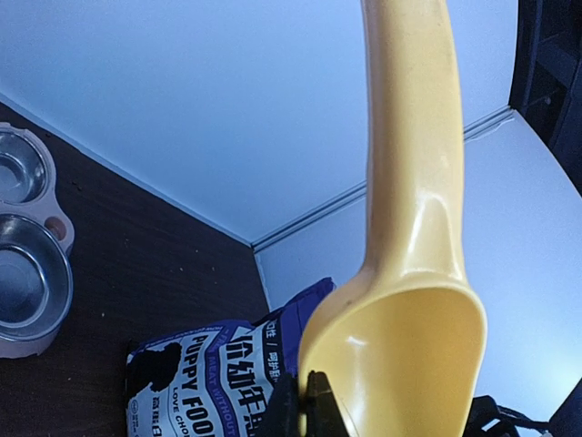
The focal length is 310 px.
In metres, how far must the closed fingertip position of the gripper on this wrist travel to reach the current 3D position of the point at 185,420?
0.23

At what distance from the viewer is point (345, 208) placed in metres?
0.92

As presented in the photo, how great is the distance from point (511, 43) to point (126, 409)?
1064mm

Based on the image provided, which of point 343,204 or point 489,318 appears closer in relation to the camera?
point 489,318

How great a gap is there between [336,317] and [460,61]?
757mm

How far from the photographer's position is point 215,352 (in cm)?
26.6

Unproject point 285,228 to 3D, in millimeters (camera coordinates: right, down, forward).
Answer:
(-43, 1, 951)

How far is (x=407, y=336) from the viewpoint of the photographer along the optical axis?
3.48 inches

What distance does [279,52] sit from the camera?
0.47 metres

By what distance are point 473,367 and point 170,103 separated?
562 mm

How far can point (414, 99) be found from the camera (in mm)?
63

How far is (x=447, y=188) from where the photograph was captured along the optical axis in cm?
6.6

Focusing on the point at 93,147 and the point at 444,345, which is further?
the point at 93,147

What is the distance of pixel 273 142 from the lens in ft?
2.14

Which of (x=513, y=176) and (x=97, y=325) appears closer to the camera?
(x=97, y=325)

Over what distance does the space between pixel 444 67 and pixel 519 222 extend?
2.684 feet

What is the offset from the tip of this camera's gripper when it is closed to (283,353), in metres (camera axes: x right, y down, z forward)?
(-0.015, 0.057, 0.160)

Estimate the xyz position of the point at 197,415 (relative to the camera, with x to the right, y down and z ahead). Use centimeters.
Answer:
(-9.6, 17.7, 24.2)

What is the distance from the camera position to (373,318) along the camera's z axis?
0.09 metres

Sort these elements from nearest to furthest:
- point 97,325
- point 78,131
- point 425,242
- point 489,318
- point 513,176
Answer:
1. point 425,242
2. point 97,325
3. point 78,131
4. point 489,318
5. point 513,176

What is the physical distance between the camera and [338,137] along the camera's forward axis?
0.71 meters

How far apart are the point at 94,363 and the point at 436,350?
40.6 centimetres

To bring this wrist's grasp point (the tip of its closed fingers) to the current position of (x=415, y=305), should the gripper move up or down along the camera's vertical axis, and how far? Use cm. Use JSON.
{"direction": "up", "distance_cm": 3.0}

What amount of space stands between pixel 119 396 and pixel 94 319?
0.365ft

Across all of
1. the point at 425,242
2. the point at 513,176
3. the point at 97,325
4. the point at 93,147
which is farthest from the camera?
the point at 513,176

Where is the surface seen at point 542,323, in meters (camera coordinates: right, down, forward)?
(0.598, 0.235, 0.565)

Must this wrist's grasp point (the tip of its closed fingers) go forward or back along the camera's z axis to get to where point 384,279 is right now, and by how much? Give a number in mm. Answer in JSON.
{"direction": "back", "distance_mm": 25}
